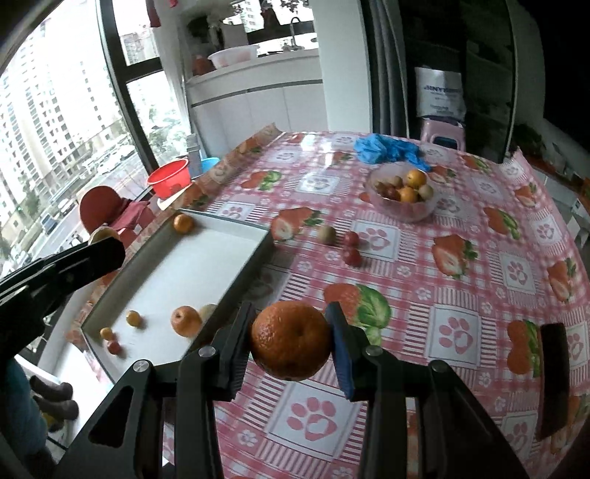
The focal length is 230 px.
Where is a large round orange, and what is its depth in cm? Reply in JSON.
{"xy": [291, 341], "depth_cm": 8.8}
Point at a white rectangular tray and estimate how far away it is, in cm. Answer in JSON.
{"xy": [207, 258], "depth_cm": 33.7}
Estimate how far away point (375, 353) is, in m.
0.075
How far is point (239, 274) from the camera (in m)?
0.264
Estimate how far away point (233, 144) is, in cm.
169.1
